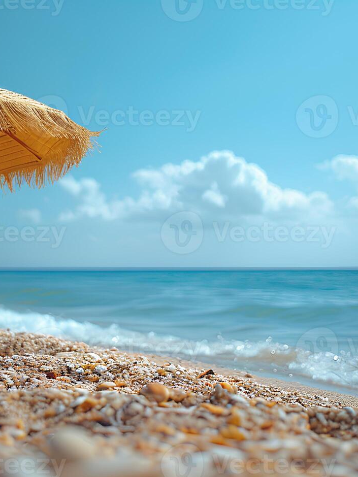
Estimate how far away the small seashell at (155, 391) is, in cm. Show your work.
Endpoints: (142, 387), (170, 396)
Real span ≈ 14.3 cm
Span in the image = √((170 − 142)² + (396 − 387)²) = 29 px
Focal length ≈ 420 px
Distance from the camera = focal length × real span ÷ span in the image = 420 × 14.3 ÷ 29 = 207.1 cm
